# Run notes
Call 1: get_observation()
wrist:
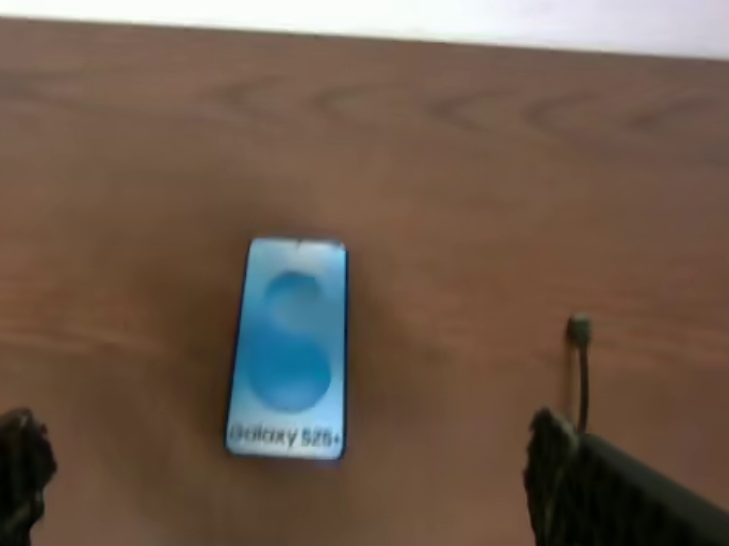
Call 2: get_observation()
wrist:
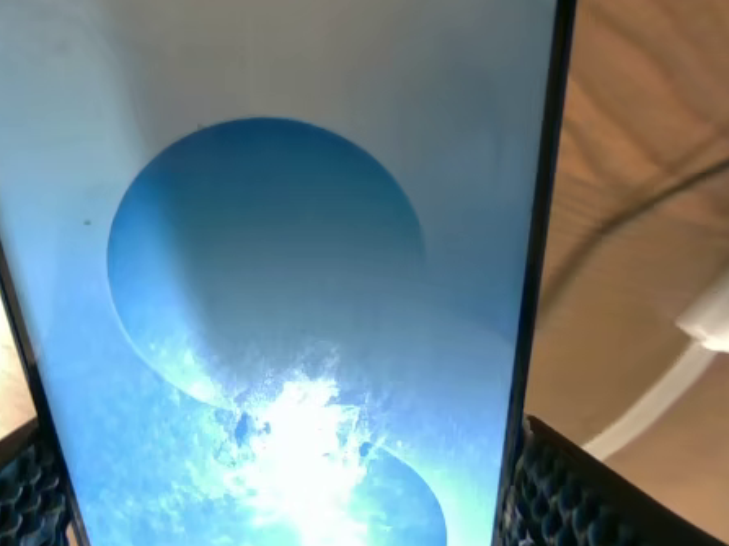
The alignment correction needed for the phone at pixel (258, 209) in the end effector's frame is 0 cm left and 5 cm up.
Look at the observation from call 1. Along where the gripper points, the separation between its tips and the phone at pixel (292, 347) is 22 cm.
